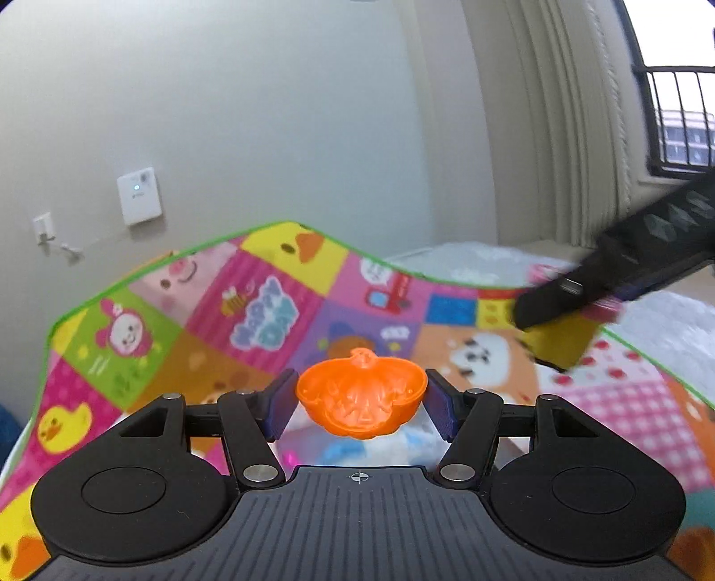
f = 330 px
distance the spot at (306, 114) to the play mat at (148, 330): 0.881 m
the spot at (266, 245) camera distance: 0.655 m
the play mat at (148, 330) camera depth: 0.515 m
the spot at (351, 89) observed depth: 1.062 m
